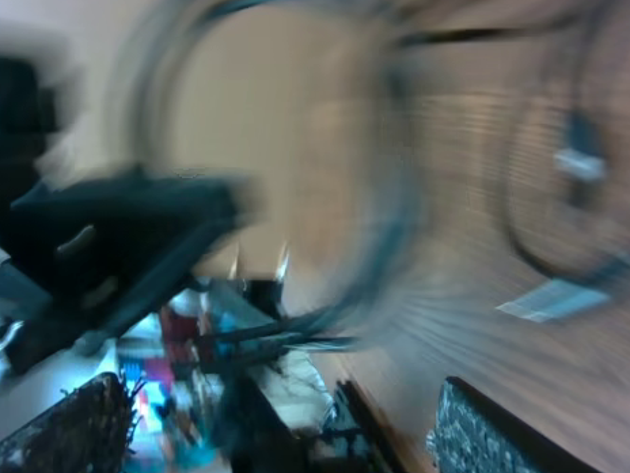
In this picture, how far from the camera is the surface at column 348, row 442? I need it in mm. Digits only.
496
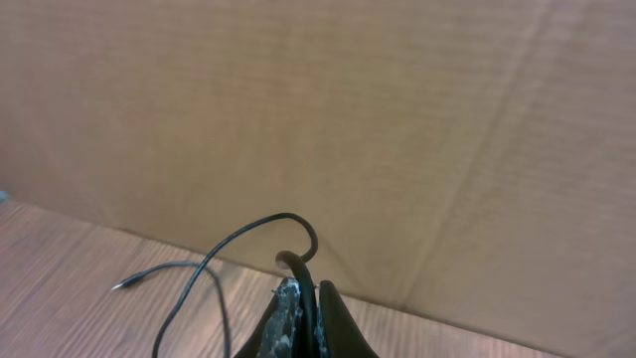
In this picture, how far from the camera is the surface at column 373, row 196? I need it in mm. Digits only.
244
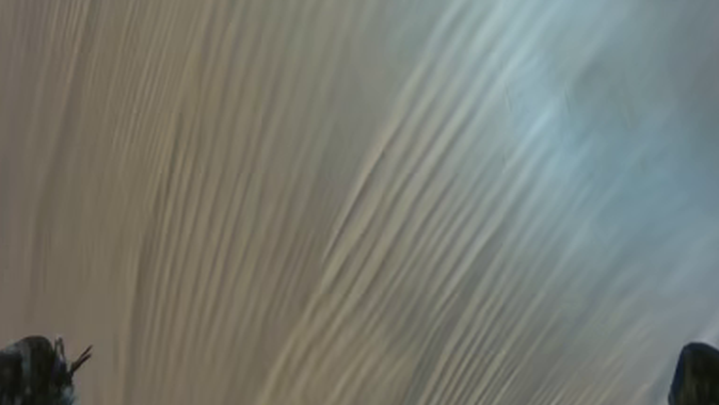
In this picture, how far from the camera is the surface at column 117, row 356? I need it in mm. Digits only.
466
